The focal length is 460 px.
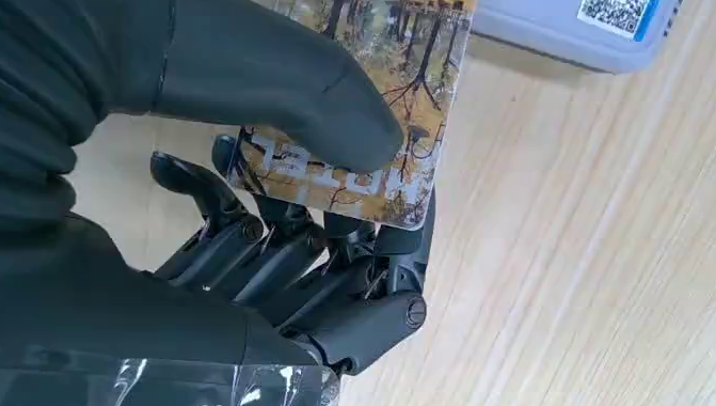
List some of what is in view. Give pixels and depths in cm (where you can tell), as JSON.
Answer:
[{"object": "sensor", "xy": [589, 0], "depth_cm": 14.4}, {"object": "card", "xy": [385, 76]}]

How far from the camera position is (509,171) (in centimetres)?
18.5

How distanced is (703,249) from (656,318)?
0.041m

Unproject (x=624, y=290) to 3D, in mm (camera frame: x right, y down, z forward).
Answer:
(128, 42, 212)

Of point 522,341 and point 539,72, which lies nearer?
point 539,72

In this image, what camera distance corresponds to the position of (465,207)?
0.189 metres

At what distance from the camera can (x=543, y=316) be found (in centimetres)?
21.3

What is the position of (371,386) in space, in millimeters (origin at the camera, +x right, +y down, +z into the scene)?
(7, 87, 217)

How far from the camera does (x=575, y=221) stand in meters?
0.197

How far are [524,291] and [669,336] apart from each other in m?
0.089

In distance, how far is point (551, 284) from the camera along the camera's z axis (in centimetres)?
20.7

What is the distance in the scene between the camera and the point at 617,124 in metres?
0.182

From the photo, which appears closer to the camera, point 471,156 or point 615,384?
point 471,156

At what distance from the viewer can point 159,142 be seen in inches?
7.32

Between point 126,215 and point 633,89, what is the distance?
21.1 centimetres

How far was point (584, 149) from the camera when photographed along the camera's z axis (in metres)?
0.184
